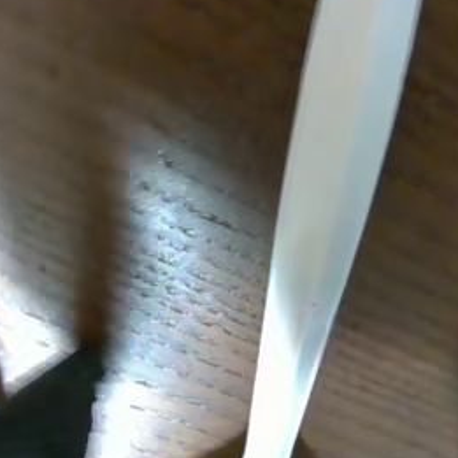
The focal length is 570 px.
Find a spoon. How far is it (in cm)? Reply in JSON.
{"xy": [365, 20], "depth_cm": 6.4}
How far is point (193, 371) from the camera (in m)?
0.10
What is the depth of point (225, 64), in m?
0.07
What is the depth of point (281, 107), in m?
0.07
